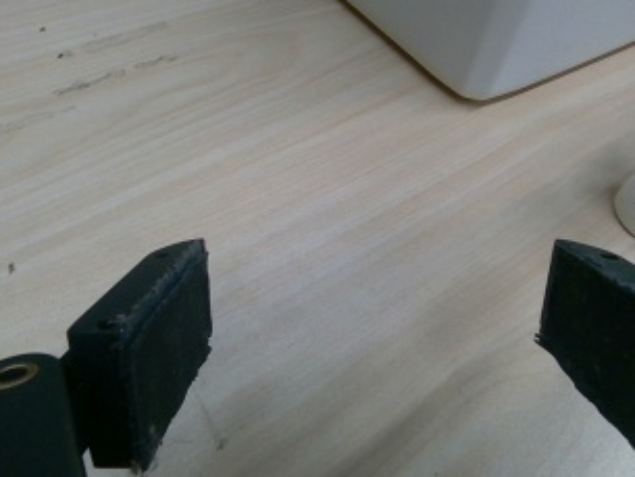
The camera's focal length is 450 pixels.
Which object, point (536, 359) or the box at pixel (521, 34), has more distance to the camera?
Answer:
The box at pixel (521, 34).
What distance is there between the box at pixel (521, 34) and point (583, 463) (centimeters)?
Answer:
14.5 cm.
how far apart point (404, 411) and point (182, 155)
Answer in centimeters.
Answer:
11.9 cm.
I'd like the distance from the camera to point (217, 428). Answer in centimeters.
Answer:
11.9 cm.
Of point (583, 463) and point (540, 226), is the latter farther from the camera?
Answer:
Yes.
